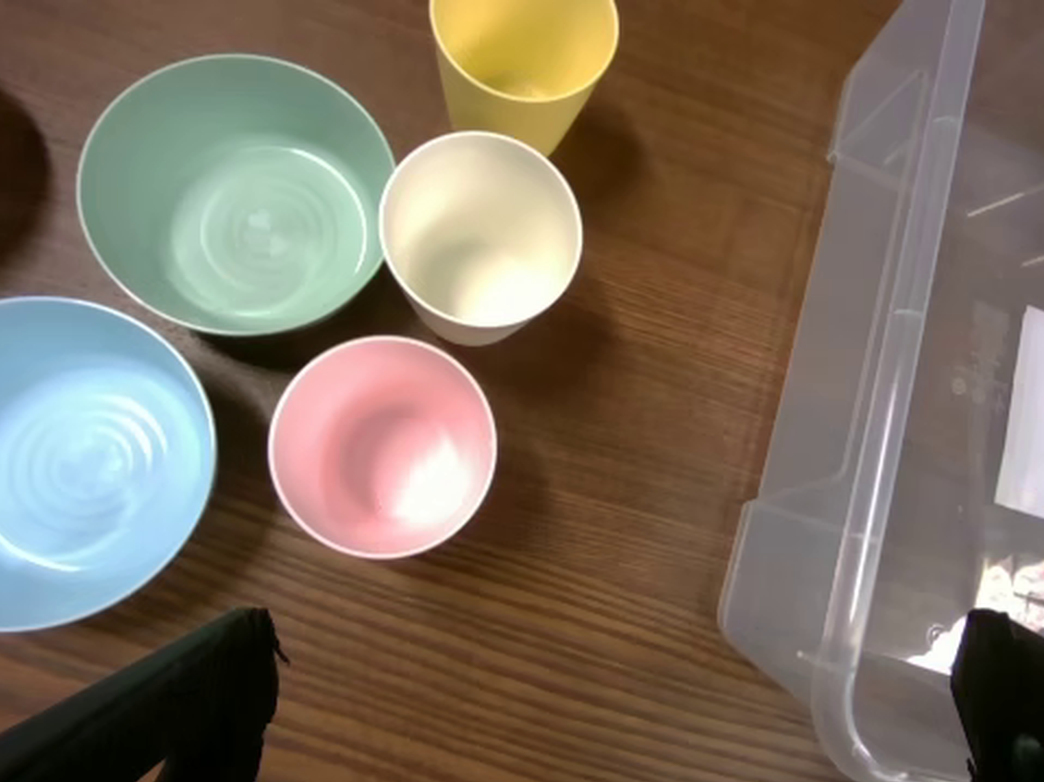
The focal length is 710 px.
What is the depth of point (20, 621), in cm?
24.7
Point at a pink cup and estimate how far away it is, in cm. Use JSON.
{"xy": [384, 436], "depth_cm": 31.8}
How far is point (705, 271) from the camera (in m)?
0.379
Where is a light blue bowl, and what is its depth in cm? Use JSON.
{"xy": [68, 443], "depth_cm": 29.3}
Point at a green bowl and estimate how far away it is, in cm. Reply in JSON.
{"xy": [238, 164], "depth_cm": 32.6}
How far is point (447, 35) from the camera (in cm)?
30.0
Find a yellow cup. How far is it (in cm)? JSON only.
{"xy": [524, 51], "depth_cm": 34.8}
